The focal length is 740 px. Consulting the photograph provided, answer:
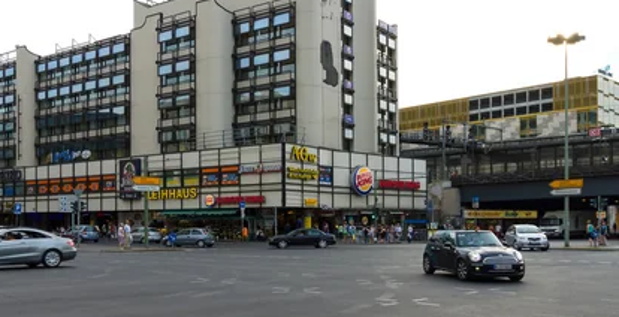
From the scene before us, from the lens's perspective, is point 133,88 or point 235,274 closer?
point 235,274

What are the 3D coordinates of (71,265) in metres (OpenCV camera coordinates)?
(-9.12, 4.09, 27.89)

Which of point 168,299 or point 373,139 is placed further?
point 373,139

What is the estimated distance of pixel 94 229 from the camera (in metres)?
62.4

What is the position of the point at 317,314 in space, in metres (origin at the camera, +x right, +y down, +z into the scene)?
(0.14, 2.81, 13.30)

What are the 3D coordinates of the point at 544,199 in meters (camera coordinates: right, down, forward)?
(24.68, 4.30, 78.62)

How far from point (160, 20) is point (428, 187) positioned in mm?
32144

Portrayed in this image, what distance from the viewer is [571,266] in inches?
1037

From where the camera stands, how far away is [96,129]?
257ft

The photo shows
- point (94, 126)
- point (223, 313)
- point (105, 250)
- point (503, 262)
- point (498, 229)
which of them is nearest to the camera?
point (223, 313)

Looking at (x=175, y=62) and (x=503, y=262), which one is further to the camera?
(x=175, y=62)

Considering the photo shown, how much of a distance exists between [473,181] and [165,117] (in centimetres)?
3354

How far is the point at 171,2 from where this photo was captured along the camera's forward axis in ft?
242

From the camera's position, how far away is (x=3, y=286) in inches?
741

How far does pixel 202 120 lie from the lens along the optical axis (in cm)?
6829

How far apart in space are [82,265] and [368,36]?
156 ft

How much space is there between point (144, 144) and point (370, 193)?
2345 centimetres

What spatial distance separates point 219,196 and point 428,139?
90.3 feet

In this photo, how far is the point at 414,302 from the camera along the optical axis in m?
15.1

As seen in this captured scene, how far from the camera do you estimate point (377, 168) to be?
68.4 meters

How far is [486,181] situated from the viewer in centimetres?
7884

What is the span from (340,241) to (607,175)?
1065 inches

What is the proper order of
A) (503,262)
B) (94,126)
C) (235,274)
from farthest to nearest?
1. (94,126)
2. (235,274)
3. (503,262)
